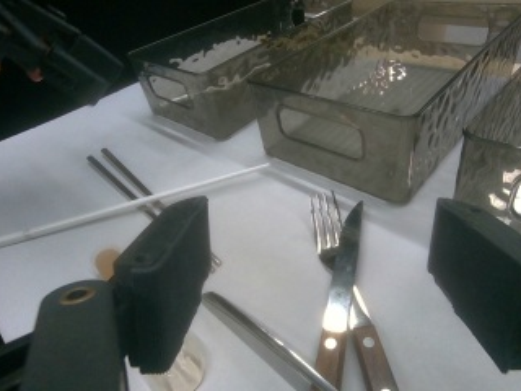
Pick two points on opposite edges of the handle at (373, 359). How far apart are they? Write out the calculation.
Physical span ~ 1.3 cm
Edge pixels: (360, 364), (384, 355)
Apparent span = sqrt((384 - 360)**2 + (364 - 355)**2) = 26 px
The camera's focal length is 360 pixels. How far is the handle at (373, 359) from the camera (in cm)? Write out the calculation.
Depth = focal length * physical span / apparent span = 360 * 1.3 / 26 = 18.0 cm
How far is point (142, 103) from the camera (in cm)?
48.8
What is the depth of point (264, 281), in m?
0.235
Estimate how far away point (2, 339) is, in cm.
23.3
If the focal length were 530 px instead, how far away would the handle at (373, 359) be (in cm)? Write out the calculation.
Depth = focal length * physical span / apparent span = 530 * 1.3 / 26 = 26.5 cm
